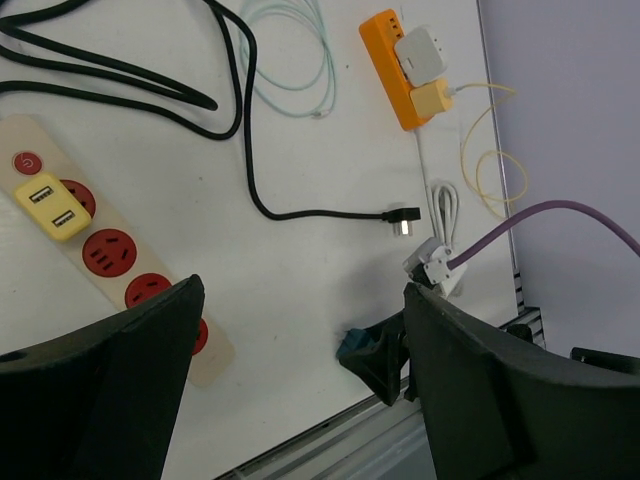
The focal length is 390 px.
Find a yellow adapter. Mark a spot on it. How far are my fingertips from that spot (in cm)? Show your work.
Where the fingertips would meet: pixel (303, 289), depth ≈ 14.9 cm
Yellow adapter: pixel (50, 205), depth ≈ 23.5 cm
Forward = object depth - fingertip depth = 23.5 - 14.9 = 8.6 cm
Right of the fingertips ≈ -15.7 cm
Down from the fingertips ≈ -4.0 cm
Total distance = √(forward² + right² + down²) = √(8.6² + (-15.7)² + (-4.0)²) = 18.3 cm
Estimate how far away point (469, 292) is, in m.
0.656
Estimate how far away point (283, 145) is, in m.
0.437
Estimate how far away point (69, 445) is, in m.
0.070
